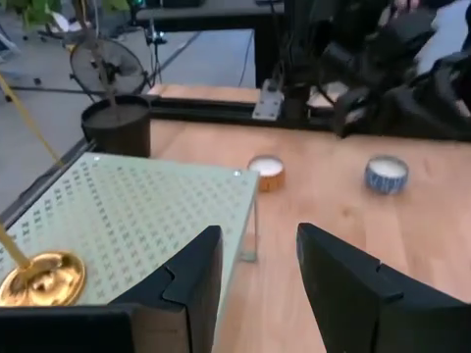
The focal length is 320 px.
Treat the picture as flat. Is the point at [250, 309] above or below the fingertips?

In the picture, the point at [250, 309] is below the fingertips.

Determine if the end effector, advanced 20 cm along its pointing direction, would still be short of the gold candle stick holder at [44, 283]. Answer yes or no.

No.

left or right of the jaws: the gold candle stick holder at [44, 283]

Horizontally, the gold candle stick holder at [44, 283] is offset from the gripper to the left.

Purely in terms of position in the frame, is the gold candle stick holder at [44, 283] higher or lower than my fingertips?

The gold candle stick holder at [44, 283] is lower in the frame.

